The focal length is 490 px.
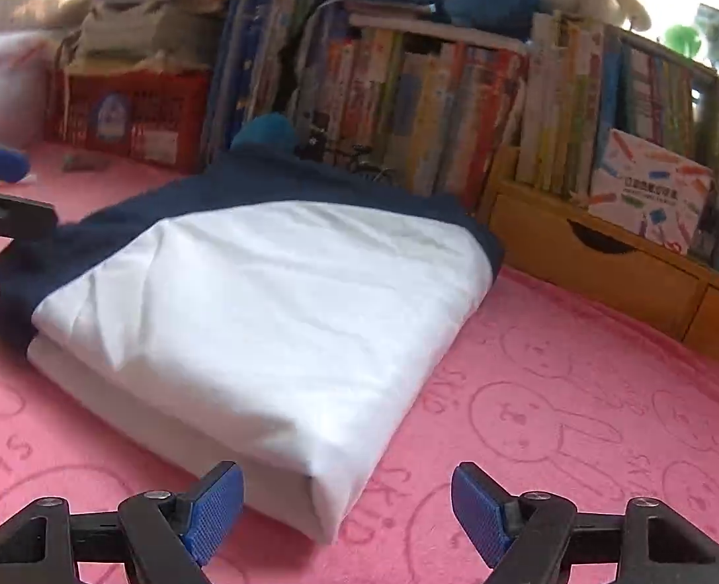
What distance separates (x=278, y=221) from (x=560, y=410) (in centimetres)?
21.0

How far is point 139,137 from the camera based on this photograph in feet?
2.04

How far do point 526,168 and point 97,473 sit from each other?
1.680ft

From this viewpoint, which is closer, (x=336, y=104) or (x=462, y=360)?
(x=462, y=360)

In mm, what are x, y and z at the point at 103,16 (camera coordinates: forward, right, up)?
(570, -361, 412)

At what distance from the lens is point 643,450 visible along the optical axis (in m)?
0.27

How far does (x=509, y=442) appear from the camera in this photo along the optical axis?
0.25m

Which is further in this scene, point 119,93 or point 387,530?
point 119,93

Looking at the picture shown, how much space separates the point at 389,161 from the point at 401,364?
15.90 inches

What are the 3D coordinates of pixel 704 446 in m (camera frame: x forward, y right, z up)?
(0.281, 0.249, -0.101)

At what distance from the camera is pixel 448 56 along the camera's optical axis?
0.50m

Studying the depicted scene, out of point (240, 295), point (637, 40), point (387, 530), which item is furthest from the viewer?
point (637, 40)

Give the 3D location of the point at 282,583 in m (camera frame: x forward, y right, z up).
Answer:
(0.150, -0.027, -0.101)

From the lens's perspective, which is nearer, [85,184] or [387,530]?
[387,530]

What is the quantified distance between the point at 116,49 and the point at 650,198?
2.109 ft

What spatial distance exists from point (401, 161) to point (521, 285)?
206 millimetres

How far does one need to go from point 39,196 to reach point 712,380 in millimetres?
703

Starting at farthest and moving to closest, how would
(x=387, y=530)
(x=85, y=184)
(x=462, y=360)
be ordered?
(x=85, y=184) → (x=462, y=360) → (x=387, y=530)

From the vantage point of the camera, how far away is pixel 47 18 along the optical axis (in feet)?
2.06

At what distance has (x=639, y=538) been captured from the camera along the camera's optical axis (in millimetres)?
67

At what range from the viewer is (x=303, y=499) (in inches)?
6.32

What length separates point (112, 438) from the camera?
0.19 meters

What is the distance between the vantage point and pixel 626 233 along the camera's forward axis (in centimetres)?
44.0
